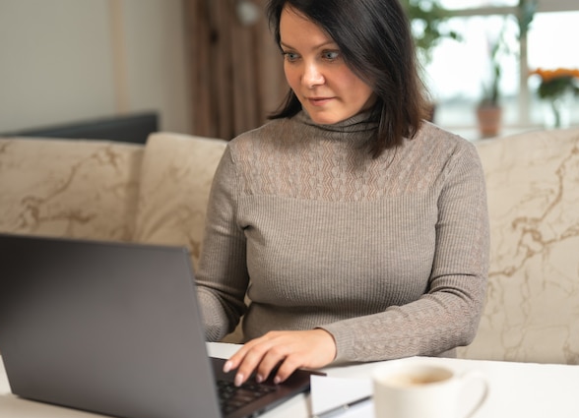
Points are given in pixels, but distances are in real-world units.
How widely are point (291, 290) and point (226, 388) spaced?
0.39 metres

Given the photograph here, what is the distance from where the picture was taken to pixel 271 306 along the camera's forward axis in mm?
1472

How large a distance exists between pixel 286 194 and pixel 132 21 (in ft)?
9.69

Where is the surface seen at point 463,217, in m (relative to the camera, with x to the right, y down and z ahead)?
(0.27, 0.01, 1.35)

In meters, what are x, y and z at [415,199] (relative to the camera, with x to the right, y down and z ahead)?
(0.20, -0.02, 1.39)

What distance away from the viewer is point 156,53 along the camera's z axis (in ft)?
14.4

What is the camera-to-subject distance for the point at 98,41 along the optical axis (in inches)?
155

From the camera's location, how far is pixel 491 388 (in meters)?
1.02

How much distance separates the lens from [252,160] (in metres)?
1.49

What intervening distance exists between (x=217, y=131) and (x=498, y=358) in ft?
10.1

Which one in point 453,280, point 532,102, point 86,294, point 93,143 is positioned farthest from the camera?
point 532,102

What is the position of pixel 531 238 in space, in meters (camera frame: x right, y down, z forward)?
(0.48, 0.06, 1.69)

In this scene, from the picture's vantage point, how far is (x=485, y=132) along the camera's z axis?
426 centimetres

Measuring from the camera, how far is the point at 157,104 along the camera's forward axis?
4428 millimetres

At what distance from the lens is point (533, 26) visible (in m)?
4.32

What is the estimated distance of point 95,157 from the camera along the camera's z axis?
7.31ft

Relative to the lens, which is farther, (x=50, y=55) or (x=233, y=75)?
(x=233, y=75)

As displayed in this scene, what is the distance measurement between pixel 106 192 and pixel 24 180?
25 cm

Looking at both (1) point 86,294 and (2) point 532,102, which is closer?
(1) point 86,294

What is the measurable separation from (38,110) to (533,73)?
235 cm

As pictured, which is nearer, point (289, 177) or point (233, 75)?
point (289, 177)

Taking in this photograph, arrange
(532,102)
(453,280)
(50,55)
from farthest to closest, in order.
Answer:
(532,102)
(50,55)
(453,280)

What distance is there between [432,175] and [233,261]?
0.37 meters
